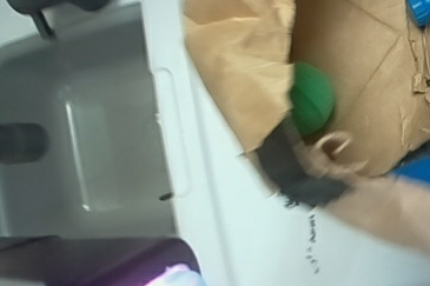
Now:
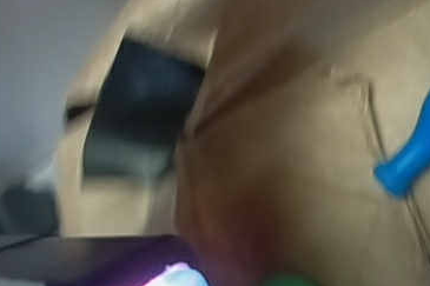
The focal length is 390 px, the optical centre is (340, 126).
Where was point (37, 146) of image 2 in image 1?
out of view
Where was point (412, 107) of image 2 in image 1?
out of view
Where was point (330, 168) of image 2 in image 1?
out of view
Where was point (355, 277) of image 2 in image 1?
[361, 87]
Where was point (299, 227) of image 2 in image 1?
[328, 37]
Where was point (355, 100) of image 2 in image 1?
out of view
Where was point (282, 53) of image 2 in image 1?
out of view
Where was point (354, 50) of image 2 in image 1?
out of view
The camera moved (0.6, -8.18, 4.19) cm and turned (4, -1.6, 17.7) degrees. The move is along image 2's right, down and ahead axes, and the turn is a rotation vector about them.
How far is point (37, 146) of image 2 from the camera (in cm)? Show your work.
Same point in image 1: out of view, so can't triangulate
Estimated depth ≈ 21.5 cm
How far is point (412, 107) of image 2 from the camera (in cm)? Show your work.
Same point in image 1: out of view, so can't triangulate
Estimated depth ≈ 18.6 cm
